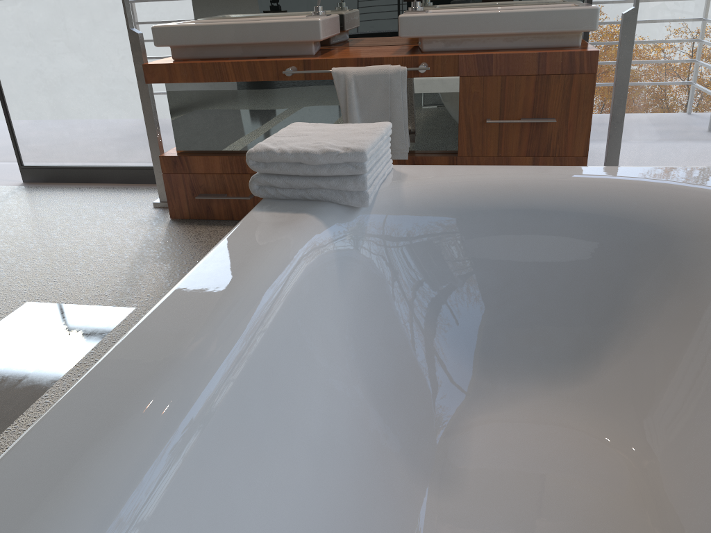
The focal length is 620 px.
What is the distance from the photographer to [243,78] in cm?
257

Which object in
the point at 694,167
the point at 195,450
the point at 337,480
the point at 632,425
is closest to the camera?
the point at 195,450

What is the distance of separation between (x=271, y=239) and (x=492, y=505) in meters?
0.69

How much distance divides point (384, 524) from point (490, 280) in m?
0.69

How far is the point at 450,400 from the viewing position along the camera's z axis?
1.46 metres

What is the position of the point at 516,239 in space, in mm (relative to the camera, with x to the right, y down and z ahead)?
(402, -53, 1541)

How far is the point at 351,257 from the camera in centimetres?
141

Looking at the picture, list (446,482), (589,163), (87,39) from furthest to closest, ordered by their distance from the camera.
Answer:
(589,163)
(87,39)
(446,482)

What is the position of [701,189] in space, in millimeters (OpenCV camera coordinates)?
(799, -163, 1421)

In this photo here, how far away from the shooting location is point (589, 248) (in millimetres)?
1502

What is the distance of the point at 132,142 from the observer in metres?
8.60

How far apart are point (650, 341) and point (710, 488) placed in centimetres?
37

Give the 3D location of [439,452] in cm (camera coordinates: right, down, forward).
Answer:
(18, 42, 135)

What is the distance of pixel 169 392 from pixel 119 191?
9.33 feet

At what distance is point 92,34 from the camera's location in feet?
17.9

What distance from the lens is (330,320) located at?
1.28 meters

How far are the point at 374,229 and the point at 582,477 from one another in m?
0.70

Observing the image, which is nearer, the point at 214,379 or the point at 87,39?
the point at 214,379

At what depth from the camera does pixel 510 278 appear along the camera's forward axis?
1.56 metres

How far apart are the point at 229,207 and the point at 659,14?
149 inches

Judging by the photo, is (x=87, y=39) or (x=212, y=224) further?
(x=87, y=39)

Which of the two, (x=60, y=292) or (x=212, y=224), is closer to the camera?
(x=60, y=292)

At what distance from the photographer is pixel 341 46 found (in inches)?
114
